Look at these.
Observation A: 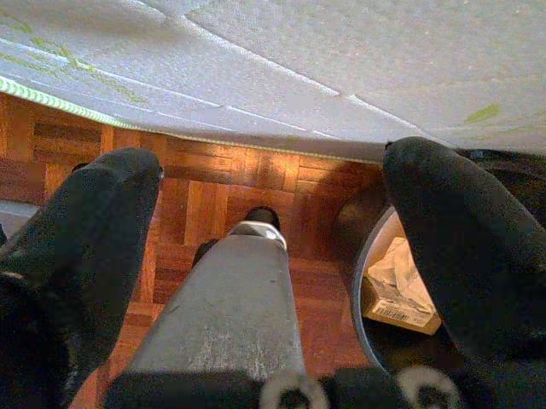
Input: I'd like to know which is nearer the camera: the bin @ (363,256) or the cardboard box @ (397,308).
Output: bin
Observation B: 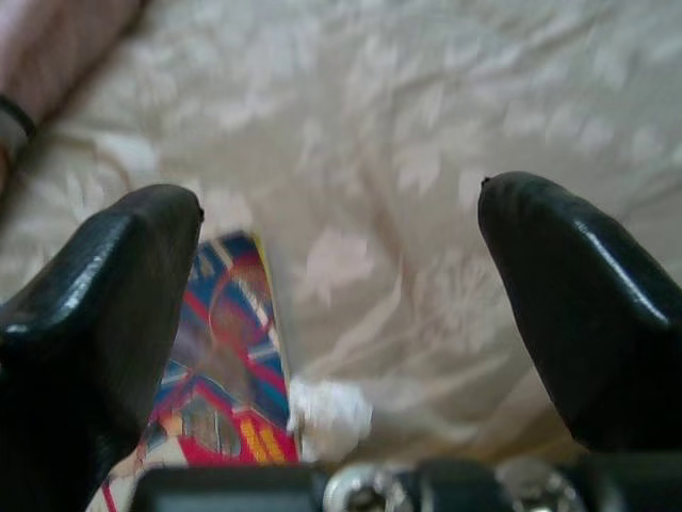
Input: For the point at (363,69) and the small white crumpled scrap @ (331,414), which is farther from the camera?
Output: point at (363,69)
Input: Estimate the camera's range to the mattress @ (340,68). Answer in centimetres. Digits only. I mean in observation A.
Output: 16.9
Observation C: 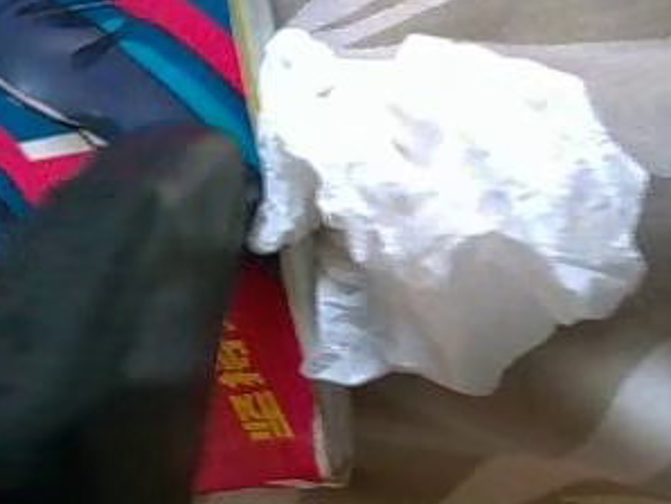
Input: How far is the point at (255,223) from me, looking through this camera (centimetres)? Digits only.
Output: 10.3
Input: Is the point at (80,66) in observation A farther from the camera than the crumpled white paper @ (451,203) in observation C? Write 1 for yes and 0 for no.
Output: 1
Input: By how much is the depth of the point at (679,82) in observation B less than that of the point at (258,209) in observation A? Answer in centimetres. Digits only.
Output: 34.3
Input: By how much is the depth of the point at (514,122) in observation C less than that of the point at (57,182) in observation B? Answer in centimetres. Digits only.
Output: 22.2
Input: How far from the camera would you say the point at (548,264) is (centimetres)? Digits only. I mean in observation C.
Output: 9.4
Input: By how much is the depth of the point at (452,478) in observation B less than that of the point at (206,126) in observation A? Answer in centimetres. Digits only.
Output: 38.2
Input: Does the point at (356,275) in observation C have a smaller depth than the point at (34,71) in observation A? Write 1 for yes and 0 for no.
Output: 1
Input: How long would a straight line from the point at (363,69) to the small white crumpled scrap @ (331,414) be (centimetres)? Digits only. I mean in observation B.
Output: 24.7
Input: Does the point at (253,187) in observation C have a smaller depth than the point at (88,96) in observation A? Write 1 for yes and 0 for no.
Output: 1
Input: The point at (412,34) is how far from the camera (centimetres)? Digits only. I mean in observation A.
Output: 12.7
